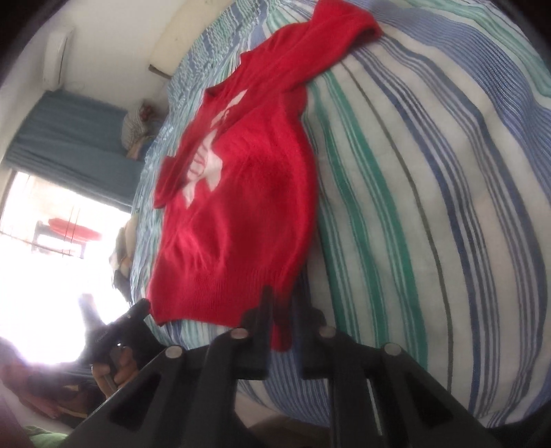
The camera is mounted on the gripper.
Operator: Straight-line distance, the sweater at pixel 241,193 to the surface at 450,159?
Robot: Around 0.152 m.
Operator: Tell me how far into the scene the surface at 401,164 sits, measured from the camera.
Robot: Around 0.094 m.
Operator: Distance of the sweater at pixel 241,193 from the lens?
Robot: Around 0.172 m.
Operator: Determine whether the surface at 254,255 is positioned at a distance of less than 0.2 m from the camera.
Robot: Yes.
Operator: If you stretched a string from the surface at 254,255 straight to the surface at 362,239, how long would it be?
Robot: Around 0.078 m.
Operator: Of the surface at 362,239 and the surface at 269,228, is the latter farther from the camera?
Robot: Yes.
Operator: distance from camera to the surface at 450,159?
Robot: Around 0.073 m.
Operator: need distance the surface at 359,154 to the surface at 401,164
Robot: Around 0.028 m.
